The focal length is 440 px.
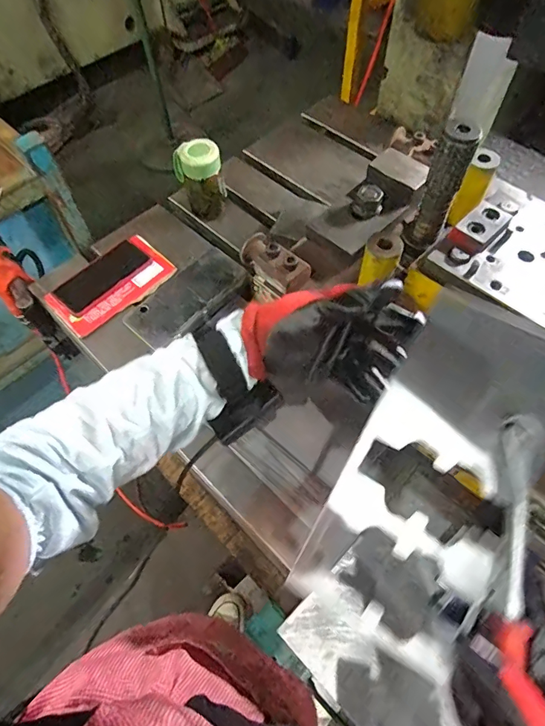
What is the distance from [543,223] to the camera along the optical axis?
504mm

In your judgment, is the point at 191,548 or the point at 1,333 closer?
the point at 1,333

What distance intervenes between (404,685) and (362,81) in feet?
4.157

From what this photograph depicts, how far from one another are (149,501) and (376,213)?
4.414ft

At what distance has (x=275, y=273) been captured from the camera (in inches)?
21.58

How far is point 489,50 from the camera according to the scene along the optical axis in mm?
802

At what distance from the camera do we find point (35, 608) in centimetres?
142.1

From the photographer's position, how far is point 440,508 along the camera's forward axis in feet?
1.799

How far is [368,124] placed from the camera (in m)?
0.994

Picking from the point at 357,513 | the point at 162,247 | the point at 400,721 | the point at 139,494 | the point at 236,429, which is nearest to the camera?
the point at 357,513

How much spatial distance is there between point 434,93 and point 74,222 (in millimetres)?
816

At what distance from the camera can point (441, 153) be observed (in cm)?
45.0

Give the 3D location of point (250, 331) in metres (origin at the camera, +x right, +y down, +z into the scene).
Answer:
(-0.018, -0.026, 0.358)

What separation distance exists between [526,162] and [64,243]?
3.974ft

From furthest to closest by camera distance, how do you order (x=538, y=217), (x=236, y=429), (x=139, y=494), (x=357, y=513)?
(x=139, y=494)
(x=538, y=217)
(x=236, y=429)
(x=357, y=513)

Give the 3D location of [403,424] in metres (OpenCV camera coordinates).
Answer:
(0.099, 0.047, 0.330)

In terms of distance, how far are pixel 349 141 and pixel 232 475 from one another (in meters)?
0.781

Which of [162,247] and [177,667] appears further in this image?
[162,247]

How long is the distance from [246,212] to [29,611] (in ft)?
4.741

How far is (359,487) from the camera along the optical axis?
32.1 centimetres

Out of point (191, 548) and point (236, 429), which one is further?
point (191, 548)

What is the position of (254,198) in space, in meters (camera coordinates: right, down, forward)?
(-0.034, -0.315, 0.835)

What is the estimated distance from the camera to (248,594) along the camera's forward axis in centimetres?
129.1
